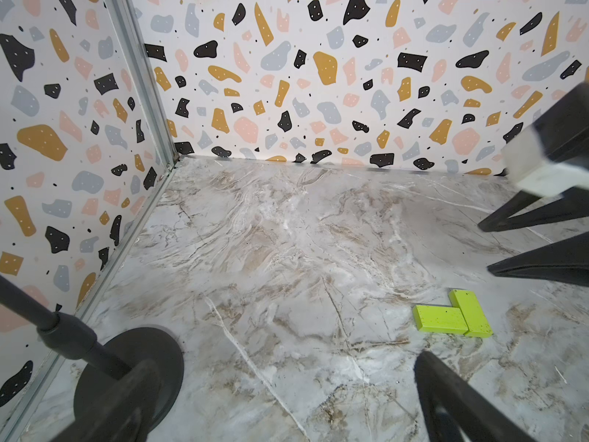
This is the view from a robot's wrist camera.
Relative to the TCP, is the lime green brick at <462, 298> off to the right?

Yep.

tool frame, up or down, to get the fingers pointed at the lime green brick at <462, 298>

Down.

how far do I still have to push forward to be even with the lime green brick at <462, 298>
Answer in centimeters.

Approximately 20.6 cm.

